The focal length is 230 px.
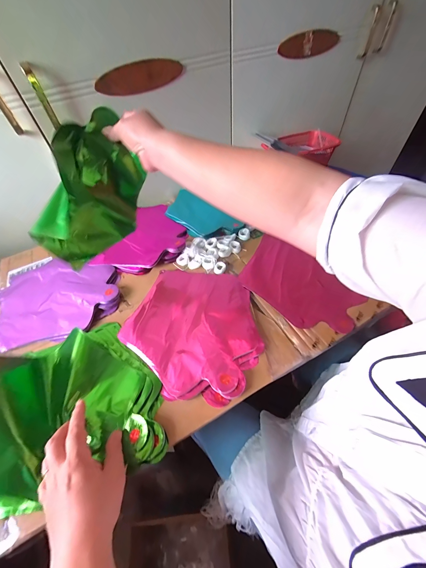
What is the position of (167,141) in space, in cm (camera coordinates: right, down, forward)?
(-5.9, -18.6, 29.9)

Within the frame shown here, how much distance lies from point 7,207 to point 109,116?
483 millimetres

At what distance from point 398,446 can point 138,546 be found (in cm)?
78.4

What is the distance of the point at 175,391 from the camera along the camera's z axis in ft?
1.129

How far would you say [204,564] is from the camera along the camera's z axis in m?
0.605

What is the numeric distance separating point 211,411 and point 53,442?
0.199m

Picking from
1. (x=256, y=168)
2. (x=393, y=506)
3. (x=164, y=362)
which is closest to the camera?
(x=393, y=506)

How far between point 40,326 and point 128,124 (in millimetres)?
391

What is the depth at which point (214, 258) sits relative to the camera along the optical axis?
0.502 meters

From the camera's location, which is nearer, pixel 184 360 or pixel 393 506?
pixel 393 506

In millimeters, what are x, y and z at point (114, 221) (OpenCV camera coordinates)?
(-185, -117, 431)

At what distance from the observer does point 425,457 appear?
180 mm

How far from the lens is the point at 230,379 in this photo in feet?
1.131

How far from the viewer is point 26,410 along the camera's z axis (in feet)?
1.043

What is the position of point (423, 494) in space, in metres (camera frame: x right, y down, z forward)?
(0.157, 0.157, 0.171)

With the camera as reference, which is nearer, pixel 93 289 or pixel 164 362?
pixel 164 362

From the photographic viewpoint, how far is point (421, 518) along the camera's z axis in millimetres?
162

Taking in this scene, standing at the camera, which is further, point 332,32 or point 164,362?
point 332,32

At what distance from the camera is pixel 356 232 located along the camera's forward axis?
20.4 centimetres

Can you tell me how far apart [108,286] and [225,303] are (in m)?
0.245

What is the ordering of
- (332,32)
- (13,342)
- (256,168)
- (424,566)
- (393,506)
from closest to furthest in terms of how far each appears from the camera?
(424,566)
(393,506)
(256,168)
(13,342)
(332,32)

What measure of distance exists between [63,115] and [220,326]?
1.730 feet

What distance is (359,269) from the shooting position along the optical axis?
22.8 centimetres
